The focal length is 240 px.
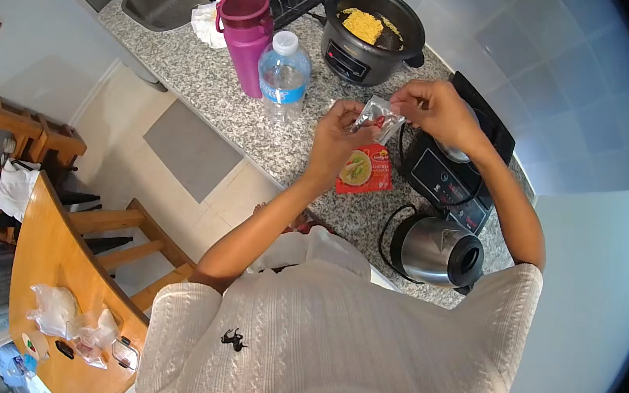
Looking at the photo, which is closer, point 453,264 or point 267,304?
point 267,304

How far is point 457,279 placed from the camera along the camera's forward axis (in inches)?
13.99

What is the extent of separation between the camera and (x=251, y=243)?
31.1cm

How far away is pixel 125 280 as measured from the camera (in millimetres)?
1075

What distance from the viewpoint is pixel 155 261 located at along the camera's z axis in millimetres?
1084

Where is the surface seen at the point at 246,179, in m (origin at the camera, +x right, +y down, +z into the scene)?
(-0.361, -0.089, 1.250)

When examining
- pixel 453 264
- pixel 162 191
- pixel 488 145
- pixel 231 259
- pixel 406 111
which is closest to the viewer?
pixel 488 145

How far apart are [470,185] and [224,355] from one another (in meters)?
0.591

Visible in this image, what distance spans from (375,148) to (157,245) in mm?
1217

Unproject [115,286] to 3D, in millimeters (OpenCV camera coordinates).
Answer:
(-544, 259, 468)

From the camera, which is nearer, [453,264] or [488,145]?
[488,145]

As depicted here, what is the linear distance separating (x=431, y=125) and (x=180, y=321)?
352 millimetres

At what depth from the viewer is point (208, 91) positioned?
1.564 feet

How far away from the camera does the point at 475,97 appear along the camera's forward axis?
0.514 meters

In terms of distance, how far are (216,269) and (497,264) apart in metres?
0.781

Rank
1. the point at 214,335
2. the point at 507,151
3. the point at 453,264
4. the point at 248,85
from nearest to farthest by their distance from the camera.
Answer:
the point at 214,335
the point at 453,264
the point at 248,85
the point at 507,151

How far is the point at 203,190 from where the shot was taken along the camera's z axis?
1.235 metres

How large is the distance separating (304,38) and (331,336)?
609 mm

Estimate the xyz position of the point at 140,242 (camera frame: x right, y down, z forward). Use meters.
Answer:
(-0.999, 0.273, 1.123)

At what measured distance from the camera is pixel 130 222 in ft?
3.206

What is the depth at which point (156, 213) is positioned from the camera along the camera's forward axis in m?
1.192

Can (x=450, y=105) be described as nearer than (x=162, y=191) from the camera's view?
Yes

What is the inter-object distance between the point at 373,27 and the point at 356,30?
0.043 meters
